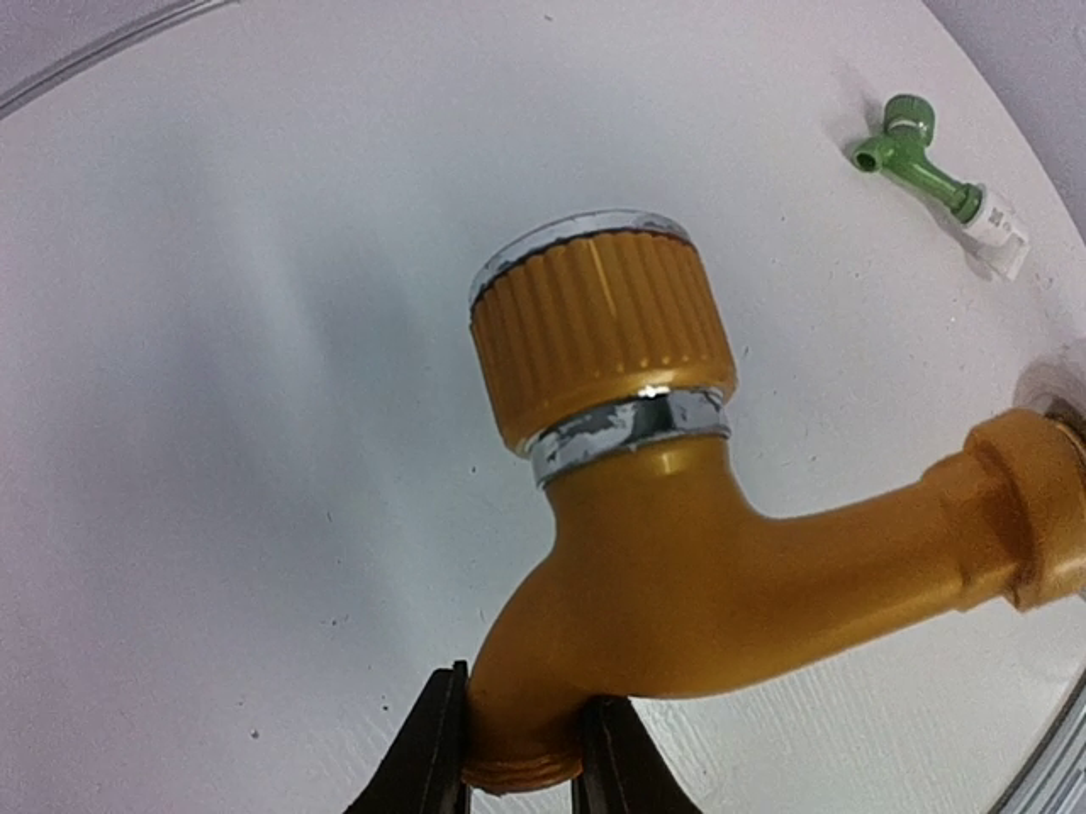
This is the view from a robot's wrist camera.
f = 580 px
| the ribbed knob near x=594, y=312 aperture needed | 0.036 m |
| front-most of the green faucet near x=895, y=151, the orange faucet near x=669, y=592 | the orange faucet |
